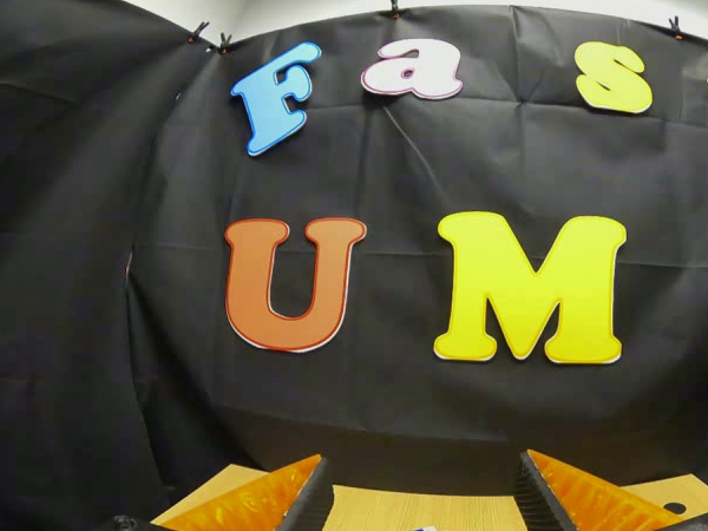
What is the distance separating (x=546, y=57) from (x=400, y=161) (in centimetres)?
45.1

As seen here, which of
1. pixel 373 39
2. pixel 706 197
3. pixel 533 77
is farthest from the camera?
pixel 373 39

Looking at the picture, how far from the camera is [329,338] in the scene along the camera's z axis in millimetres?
664

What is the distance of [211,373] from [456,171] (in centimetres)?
65.0

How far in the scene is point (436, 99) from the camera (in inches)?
27.53

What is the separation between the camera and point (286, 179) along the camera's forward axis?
0.752 m

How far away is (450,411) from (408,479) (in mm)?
187

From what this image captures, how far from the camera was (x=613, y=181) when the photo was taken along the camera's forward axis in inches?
22.28

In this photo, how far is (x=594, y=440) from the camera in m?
0.526

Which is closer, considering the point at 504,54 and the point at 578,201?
the point at 578,201

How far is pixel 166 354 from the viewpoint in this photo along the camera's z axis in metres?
0.739

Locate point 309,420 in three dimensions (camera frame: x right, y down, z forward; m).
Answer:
(-0.093, 0.321, 0.647)

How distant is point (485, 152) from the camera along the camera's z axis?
0.651 meters

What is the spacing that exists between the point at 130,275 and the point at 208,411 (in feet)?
1.278

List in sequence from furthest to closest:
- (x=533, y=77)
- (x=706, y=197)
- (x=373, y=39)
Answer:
(x=373, y=39) > (x=533, y=77) > (x=706, y=197)

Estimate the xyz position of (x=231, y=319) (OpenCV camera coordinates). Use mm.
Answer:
(-244, 112, 714)

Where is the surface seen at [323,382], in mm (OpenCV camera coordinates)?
(-60, 237, 652)

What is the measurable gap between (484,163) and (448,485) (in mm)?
700

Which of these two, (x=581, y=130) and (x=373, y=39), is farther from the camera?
(x=373, y=39)

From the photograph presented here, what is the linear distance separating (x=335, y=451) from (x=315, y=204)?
53.5 centimetres

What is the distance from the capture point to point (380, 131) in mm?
719

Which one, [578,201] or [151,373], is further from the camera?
[151,373]

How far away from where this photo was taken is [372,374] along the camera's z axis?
25.03 inches
